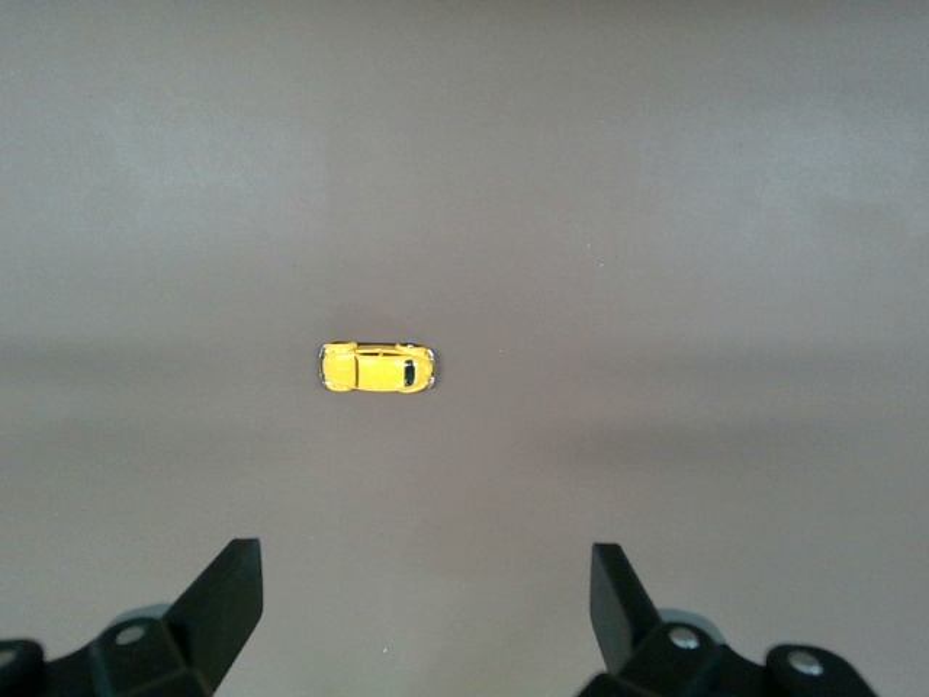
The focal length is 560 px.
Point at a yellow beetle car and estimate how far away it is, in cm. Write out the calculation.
Position in the image: (350, 363)
Opposite edges: (319, 366), (434, 368)
Size in pixels = √((434 - 319)² + (368 - 366)²) = 115 px
True size ≈ 11.0 cm
Distance = focal length × true size / size in pixels = 560 × 11.0 / 115 = 53.6 cm
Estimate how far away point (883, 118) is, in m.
0.506
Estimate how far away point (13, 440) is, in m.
0.571
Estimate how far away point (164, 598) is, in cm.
60.9
